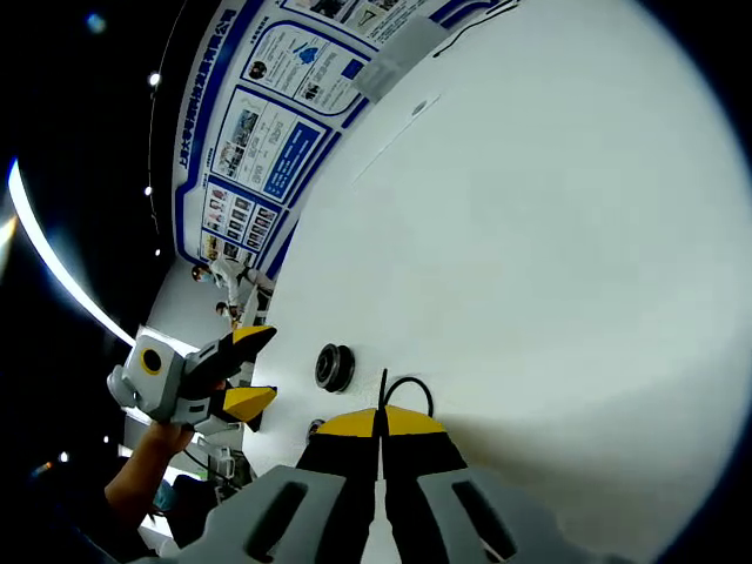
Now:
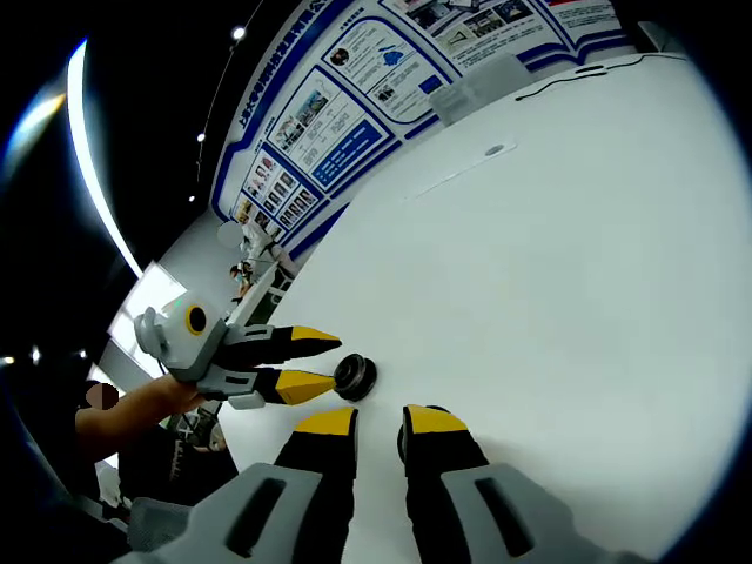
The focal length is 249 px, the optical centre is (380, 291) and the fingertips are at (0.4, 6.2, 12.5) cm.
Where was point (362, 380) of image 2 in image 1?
[340, 368]
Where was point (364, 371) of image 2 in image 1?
[340, 359]
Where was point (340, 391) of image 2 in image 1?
[323, 386]
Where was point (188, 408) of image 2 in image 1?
[182, 446]
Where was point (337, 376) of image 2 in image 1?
[317, 371]
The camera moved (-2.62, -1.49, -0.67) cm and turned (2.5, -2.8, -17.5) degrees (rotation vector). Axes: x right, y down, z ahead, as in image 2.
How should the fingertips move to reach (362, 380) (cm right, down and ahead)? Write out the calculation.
Match in image 1: (340, 368)
Lens distortion: small
Corrected for the turn = (340, 368) rotated by (-2.5, 2.8, 17.5) degrees = (329, 365)
Disparity in x = 329 - 362 = -33 px
Pixels from centre = 329 - 380 = -51 px
Depth = (focal length * move right - pixels from centre * move ahead) / disparity = (249 * (-2.62) - (-51) * (-0.67)) / (-33) = (-652.38 - 34.17) / (-33) = -686.55 / (-33) = 20.8 cm
Right of the camera: about -1.6 cm
Down from the camera: about 7.8 cm
From the fingertips = (right, down, depth) - fingertips = (-1.6, 7.8, 20.8) - (0.4, 6.2, 12.5) = (-2.0, 1.6, 8.3) cm
Is that point where the fingertips would close? no
